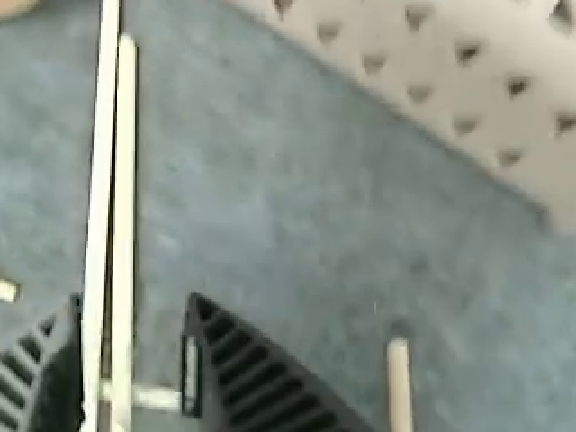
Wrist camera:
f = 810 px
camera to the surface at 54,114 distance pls Its depth is about 23.8cm.
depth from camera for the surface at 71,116 23.9cm or so.
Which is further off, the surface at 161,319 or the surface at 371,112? The surface at 371,112 lies farther out.
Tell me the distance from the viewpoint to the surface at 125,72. Maybe 24.5cm.
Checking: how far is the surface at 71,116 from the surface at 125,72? Looks like 2.1cm.
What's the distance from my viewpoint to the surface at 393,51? Estimated at 24.3cm.
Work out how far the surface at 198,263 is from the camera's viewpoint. Roughly 23.9cm.
